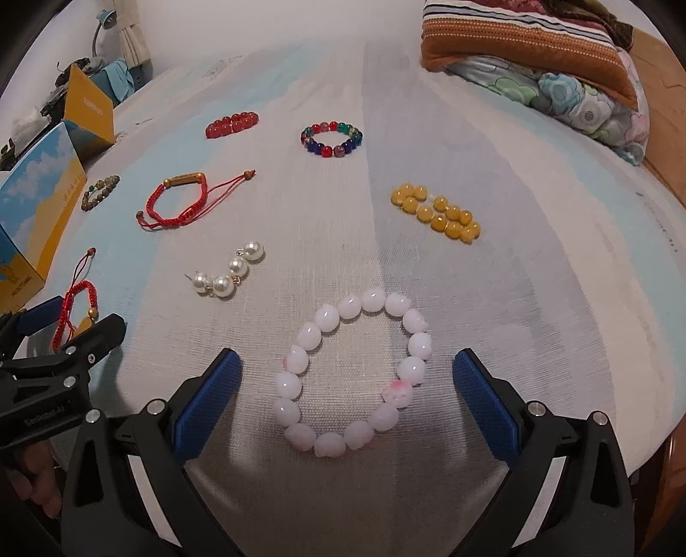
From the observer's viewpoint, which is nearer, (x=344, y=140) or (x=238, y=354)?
(x=238, y=354)

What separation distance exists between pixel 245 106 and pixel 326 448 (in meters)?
0.44

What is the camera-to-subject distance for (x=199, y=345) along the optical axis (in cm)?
11.1

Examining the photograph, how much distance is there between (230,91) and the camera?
1.381 feet

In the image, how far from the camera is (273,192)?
17.3cm

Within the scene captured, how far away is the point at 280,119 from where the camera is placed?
0.882ft

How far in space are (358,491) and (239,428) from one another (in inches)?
2.17

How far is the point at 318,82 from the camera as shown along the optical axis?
1.362 feet

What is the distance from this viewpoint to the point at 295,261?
14.0cm

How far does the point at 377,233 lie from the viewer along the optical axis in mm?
152

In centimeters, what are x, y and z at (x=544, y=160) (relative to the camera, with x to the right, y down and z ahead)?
(24.5, -15.1, 24.1)

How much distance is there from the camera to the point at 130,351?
104 millimetres

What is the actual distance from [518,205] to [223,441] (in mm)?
246

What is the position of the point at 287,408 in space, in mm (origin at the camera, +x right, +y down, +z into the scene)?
(-25, 52, 94)

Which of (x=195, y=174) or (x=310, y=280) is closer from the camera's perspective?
(x=310, y=280)

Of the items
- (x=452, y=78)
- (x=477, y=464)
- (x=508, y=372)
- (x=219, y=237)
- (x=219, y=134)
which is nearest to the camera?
(x=477, y=464)

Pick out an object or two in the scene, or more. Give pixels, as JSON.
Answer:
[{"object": "multicolour bead bracelet", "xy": [332, 138]}, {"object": "pale pink bead bracelet", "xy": [372, 299]}]

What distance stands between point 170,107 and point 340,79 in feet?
1.34
